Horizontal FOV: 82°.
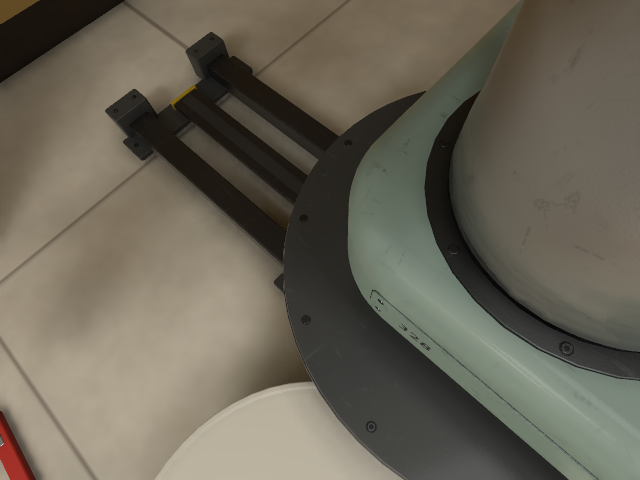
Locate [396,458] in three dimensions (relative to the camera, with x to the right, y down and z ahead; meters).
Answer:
(0.059, 0.168, 0.282)

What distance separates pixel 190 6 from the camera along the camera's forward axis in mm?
858

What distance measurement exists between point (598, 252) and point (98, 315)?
657 millimetres

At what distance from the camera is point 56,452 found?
0.516 m

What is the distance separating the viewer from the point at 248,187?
2.171 ft

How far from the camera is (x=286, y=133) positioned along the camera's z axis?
689 millimetres

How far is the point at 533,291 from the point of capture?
0.142 metres

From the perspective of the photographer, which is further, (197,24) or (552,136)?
(197,24)

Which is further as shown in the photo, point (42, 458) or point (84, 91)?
point (84, 91)

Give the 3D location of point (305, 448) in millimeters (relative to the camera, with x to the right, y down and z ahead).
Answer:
(-14, 194, 343)

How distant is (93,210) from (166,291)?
22.0 centimetres

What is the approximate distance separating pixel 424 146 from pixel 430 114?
0.86 inches

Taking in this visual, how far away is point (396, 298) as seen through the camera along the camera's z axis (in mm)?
181

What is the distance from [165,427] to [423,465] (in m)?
0.393

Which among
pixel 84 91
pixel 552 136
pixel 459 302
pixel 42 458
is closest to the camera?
pixel 552 136

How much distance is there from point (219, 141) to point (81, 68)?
1.339 feet

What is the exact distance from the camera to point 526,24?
121 mm

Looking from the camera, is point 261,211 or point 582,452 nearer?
point 582,452

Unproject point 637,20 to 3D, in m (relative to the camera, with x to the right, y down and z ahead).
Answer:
(0.083, -0.058, 0.097)

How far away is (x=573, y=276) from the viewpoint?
0.399 ft

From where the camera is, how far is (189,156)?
646mm

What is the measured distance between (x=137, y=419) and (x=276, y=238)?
32.6 centimetres

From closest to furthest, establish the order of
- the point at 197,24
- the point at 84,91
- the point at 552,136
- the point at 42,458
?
1. the point at 552,136
2. the point at 42,458
3. the point at 84,91
4. the point at 197,24
